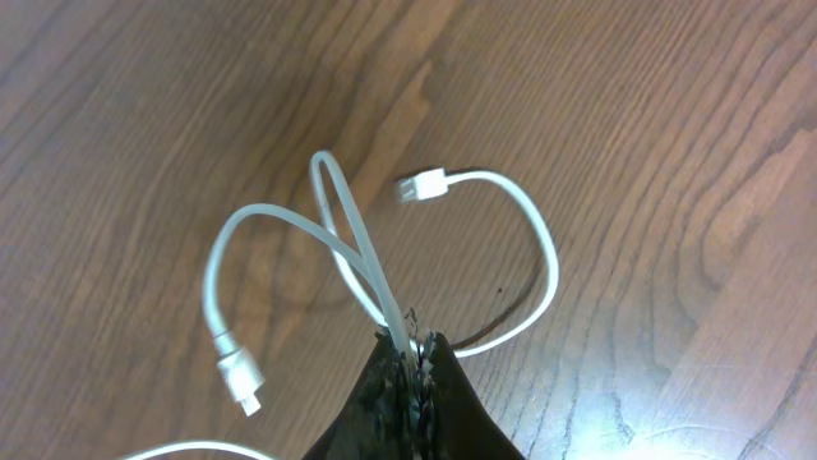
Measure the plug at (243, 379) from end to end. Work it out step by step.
Actual size ≈ 3.4 cm
Endpoints: (229, 353), (258, 407)
Size in the image = sqrt((258 - 229)^2 + (407 - 353)^2) = 61 px
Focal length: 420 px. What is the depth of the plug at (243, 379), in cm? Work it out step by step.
Distance from the camera = focal length * actual size / size in the image = 420 * 3.4 / 61 = 23.4 cm
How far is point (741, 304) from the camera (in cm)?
20.7
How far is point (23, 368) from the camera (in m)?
0.24
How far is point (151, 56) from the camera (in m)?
0.26
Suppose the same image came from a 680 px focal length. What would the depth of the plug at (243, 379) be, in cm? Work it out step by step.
Distance from the camera = focal length * actual size / size in the image = 680 * 3.4 / 61 = 37.9 cm
